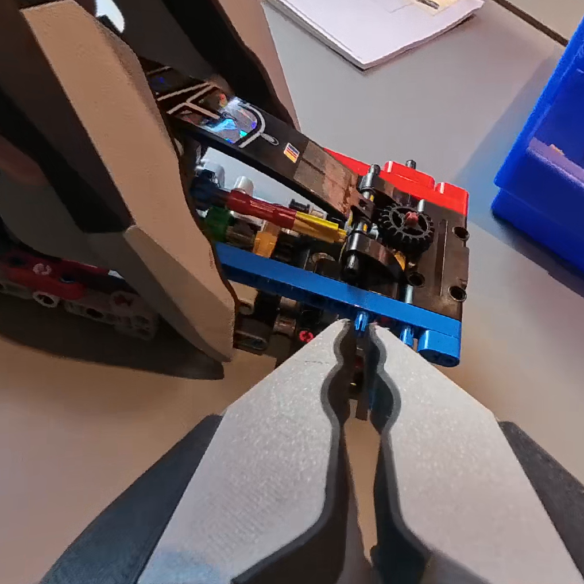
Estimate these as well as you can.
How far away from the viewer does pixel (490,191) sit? 11.4 inches
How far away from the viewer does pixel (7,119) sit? 4.1 inches
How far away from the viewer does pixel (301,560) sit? 2.5 inches
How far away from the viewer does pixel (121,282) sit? 6.8 inches
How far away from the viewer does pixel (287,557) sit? 2.5 inches
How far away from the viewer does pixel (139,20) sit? 6.8 inches
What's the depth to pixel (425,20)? 15.9 inches
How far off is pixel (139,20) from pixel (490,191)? 8.2 inches
